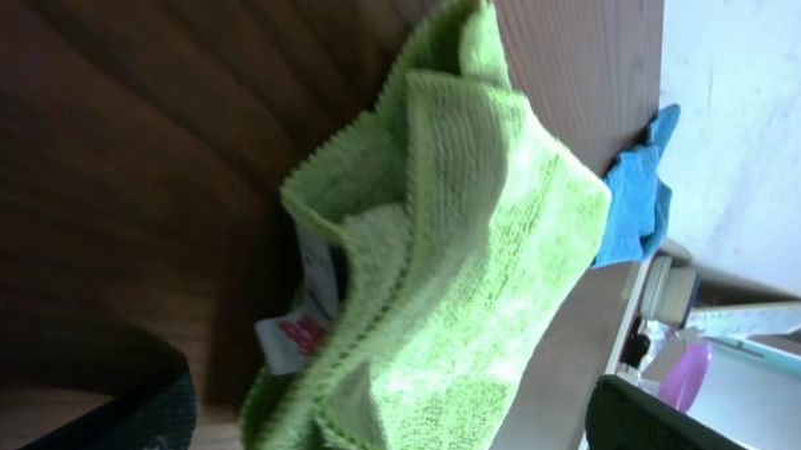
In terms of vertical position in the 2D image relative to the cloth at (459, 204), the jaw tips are further down.
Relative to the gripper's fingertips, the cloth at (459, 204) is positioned 0.019 m right, 0.035 m up and 0.025 m forward.
